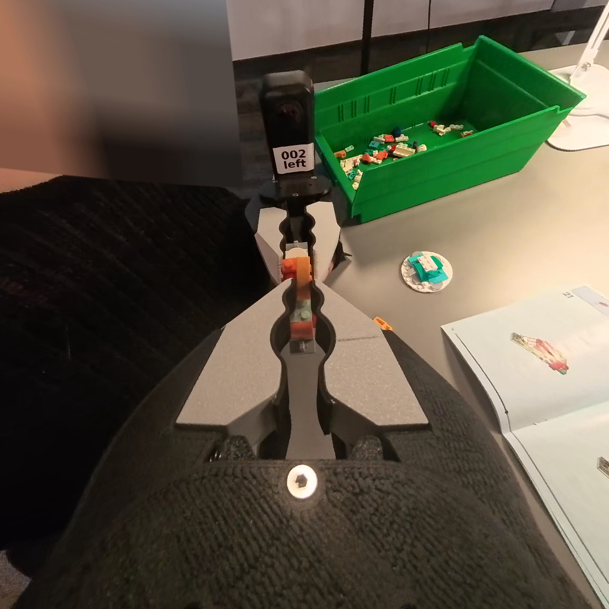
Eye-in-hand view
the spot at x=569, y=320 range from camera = 28 cm.
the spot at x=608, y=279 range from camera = 31 cm.
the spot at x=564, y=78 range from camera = 47 cm.
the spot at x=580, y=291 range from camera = 29 cm.
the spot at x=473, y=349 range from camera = 28 cm.
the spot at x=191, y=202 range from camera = 26 cm.
